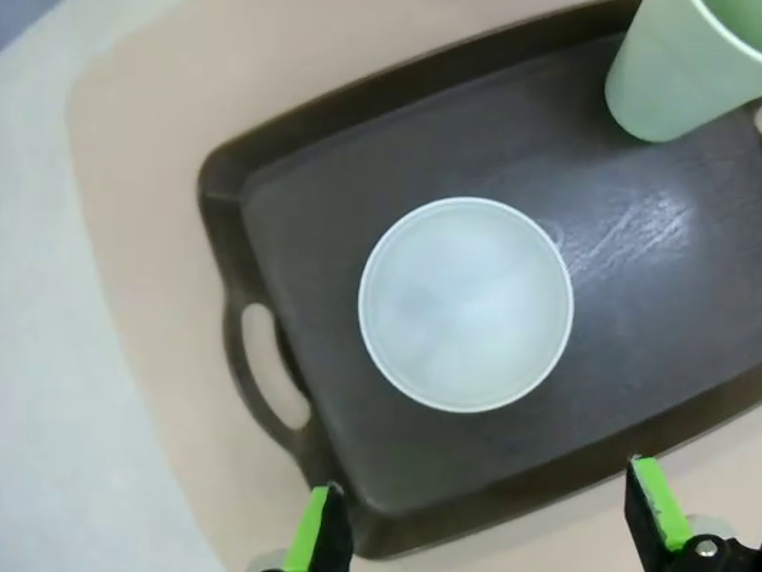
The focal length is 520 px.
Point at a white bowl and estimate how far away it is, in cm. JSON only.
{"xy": [466, 303], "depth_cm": 30.9}
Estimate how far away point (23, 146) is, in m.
0.298
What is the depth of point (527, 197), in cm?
32.9
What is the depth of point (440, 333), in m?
0.310
